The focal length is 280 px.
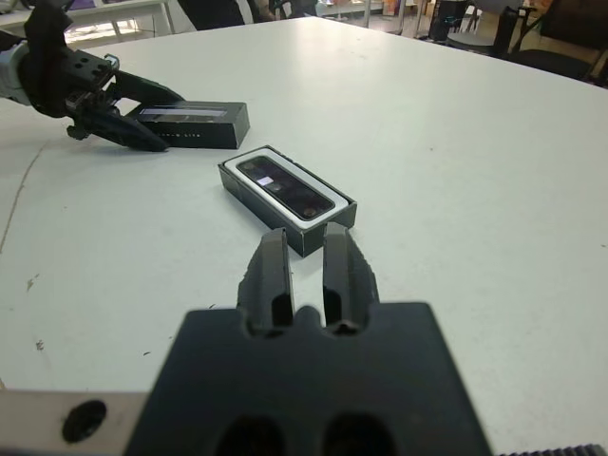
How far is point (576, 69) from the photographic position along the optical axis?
1.622 m

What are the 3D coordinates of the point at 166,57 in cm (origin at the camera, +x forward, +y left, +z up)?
(53.3, 28.1, 35.5)

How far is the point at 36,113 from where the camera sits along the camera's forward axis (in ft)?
1.165

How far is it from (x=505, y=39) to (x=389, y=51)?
1.912 metres

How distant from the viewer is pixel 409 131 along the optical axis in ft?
1.017

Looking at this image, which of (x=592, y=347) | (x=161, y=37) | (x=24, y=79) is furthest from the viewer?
(x=161, y=37)

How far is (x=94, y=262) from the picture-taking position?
18.0 centimetres

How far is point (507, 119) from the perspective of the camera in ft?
1.087

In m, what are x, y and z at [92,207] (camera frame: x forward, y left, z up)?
(0.220, 0.174, 0.028)

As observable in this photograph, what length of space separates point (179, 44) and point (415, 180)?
656mm

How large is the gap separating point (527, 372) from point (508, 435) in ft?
0.108

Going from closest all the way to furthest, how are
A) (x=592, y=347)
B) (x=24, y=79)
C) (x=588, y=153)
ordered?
(x=592, y=347) < (x=24, y=79) < (x=588, y=153)

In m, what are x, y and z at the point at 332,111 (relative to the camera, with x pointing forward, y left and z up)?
(0.349, -0.023, 0.163)

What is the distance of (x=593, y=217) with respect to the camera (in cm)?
21.1

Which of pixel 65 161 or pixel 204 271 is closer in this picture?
pixel 204 271

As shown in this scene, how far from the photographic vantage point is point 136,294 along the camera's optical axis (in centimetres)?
16.3

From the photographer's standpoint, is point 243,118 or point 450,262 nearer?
point 450,262

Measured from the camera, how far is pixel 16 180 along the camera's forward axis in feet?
0.813

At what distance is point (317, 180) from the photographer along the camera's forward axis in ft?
0.678

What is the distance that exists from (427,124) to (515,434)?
30.2 cm

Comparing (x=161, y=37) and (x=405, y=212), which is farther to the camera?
(x=161, y=37)

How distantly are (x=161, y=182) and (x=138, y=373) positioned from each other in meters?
0.165

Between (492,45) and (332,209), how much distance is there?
8.052 feet
